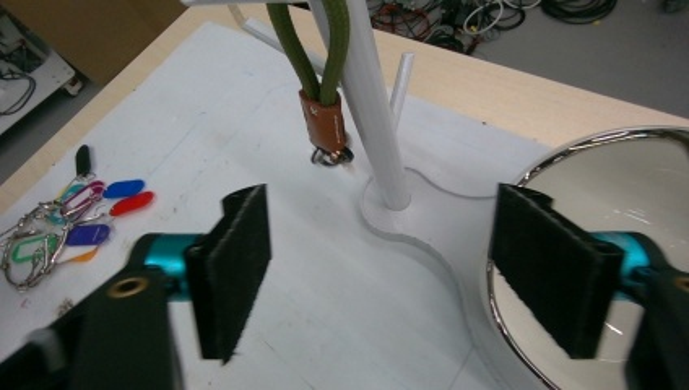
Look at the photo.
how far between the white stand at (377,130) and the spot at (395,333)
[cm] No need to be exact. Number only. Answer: 14
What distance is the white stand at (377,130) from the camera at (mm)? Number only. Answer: 182
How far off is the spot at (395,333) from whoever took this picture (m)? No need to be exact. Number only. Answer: 0.24
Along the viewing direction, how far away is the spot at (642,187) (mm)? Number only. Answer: 170
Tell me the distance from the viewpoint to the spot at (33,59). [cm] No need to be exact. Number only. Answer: 156
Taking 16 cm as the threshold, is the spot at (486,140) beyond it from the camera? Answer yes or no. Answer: Yes
